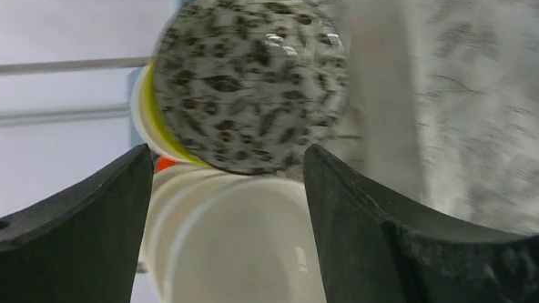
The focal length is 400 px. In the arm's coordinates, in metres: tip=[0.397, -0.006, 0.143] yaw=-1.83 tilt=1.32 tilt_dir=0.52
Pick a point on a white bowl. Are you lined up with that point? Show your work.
White bowl: pixel (243, 269)
Spot straight below the gripper: (484, 125)
Gap right in the picture: about -0.063 m
Gap up in the picture: about -0.088 m
Picture right, in the arm's axes = (cos(yaw), sin(yaw)) = (cos(-1.83), sin(-1.83)) = (-0.256, -0.967)
Picture up, in the arm's axes = (-sin(yaw), cos(yaw)) = (0.967, -0.256)
Move = gap right * picture right + gap up * picture up = -0.063 * (-0.256, -0.967) + (-0.088) * (0.967, -0.256) = (-0.069, 0.083) m
Goal = tip + move = (0.397, -0.006) + (-0.069, 0.083) = (0.328, 0.077) m
Distance to move = sqrt((-0.069)^2 + 0.083^2) = 0.108 m
Lined up (within 0.02 m)? 0.108 >= 0.02, so no
